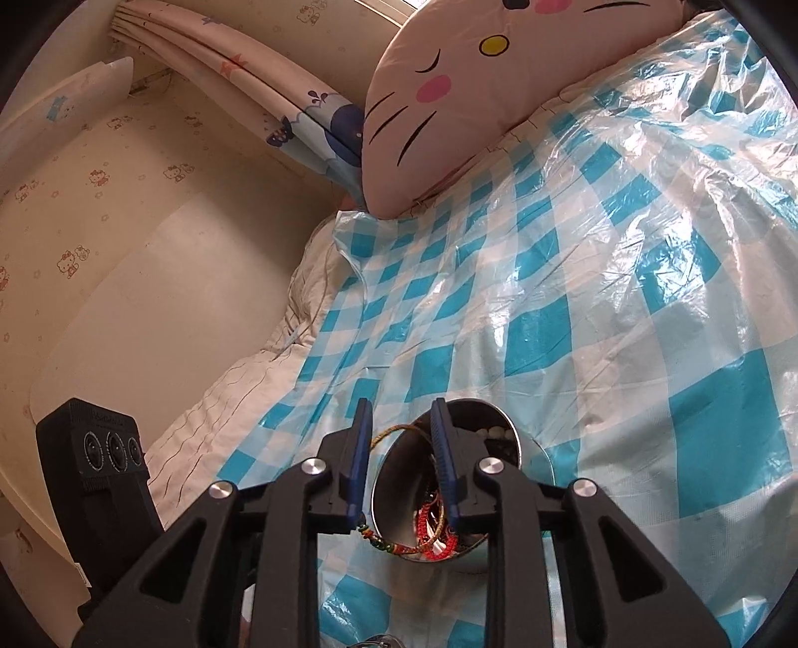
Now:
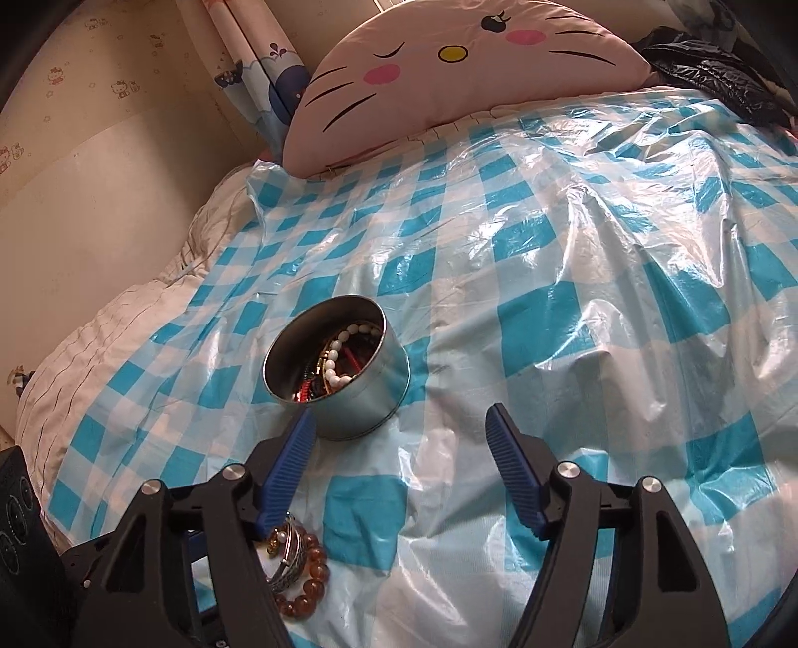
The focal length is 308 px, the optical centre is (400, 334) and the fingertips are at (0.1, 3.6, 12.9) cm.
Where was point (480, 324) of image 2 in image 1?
[647, 426]
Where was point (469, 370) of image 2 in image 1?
[632, 499]
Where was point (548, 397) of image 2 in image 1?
[729, 554]
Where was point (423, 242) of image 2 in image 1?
[548, 288]
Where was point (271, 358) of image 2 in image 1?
[378, 486]
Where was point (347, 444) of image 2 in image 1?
[478, 581]
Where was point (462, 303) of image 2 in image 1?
[618, 386]
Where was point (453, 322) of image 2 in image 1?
[608, 417]
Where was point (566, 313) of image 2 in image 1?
[759, 409]
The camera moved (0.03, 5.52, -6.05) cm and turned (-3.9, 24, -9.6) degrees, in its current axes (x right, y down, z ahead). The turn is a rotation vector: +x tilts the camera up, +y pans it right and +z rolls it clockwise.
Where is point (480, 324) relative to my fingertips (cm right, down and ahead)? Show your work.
Match in image 1: (647, 426)
Lens distortion: too large to triangulate
Estimated depth ≈ 20.2 cm
Right of the camera ≈ 5.4 cm
Down from the camera ≈ -0.7 cm
From the fingertips = (right, down, depth) − fingertips = (5.4, -0.7, 20.2) − (0.1, 3.6, 12.9) = (5.3, -4.3, 7.3) cm
Between the fingers? no
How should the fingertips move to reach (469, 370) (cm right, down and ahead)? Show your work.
Match in image 1: (632, 499)
Lens distortion: too large to triangulate
Estimated depth ≈ 18.7 cm
Right of the camera = (x − centre x) × depth ÷ focal length = (469 − 400) × 18.7 ÷ 308 = 4.2 cm
Down from the camera = (y − centre y) × depth ÷ focal length = (370 − 334) × 18.7 ÷ 308 = 2.2 cm
From the fingertips = (right, down, depth) − fingertips = (4.2, 2.2, 18.7) − (0.1, 3.6, 12.9) = (4.1, -1.4, 5.8) cm
Between the fingers? no
